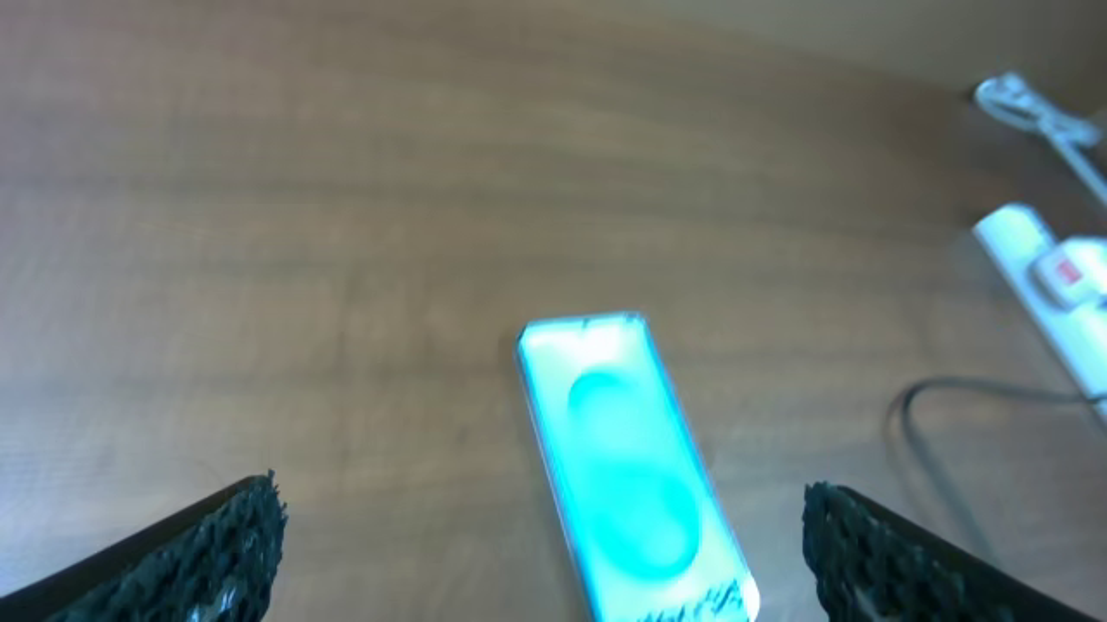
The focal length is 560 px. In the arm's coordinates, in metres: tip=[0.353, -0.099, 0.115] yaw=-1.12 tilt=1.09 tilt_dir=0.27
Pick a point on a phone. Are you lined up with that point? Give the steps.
Phone: pixel (654, 552)
Where the gripper would land if lowered straight down: (432, 603)
Offset right in the picture ≈ 0.086 m
Offset up in the picture ≈ 0.022 m
Picture right, in the arm's axes = (cos(yaw), sin(yaw)) = (cos(-1.12), sin(-1.12)) = (0.436, -0.900)
Picture up, in the arm's axes = (-sin(yaw), cos(yaw)) = (0.900, 0.436)
Move = offset right × picture right + offset up × picture up = 0.086 × (0.436, -0.900) + 0.022 × (0.900, 0.436) = (0.057, -0.068) m
New position = tip + move = (0.353, -0.099) + (0.057, -0.068) = (0.410, -0.167) m
Distance to move = √(0.057² + (-0.068)²) = 0.089 m
Lined up (within 0.02 m)? 0.089 ≥ 0.02, so no
